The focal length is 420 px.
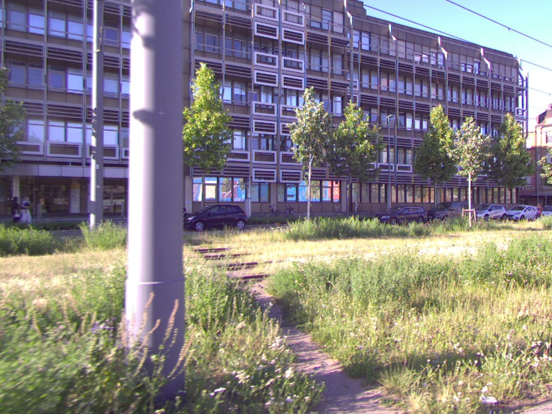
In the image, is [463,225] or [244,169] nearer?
[463,225]

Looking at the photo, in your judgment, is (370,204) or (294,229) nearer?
(294,229)

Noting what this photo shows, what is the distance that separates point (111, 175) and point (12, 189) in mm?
6181

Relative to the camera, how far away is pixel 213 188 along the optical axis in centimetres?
3563

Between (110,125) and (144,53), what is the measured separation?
115ft

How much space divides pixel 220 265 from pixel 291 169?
99.9 ft

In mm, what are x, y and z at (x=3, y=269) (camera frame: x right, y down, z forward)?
(-4551, 1000, 7466)

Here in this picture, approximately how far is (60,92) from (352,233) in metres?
28.2

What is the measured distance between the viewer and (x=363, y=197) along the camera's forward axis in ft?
148

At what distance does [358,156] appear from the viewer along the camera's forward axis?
3207 centimetres

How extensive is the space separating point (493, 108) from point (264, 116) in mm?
34235

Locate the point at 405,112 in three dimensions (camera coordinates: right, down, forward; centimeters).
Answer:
(1519, -1060, 4713)

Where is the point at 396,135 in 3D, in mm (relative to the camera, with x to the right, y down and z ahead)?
(13891, -7869, 46261)

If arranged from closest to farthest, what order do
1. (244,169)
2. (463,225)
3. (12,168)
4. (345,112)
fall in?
(463,225) → (12,168) → (345,112) → (244,169)

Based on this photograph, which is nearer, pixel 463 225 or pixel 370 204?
pixel 463 225

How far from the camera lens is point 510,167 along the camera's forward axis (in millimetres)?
39915

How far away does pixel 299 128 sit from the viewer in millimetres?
16747

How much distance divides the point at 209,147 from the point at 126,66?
26110mm

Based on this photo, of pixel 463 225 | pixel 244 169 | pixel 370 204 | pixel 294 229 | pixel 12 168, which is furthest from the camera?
pixel 370 204

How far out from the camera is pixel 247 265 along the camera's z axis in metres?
8.37

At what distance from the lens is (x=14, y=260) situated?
332 inches

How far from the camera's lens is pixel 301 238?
41.5 feet

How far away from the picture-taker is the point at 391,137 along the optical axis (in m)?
44.7
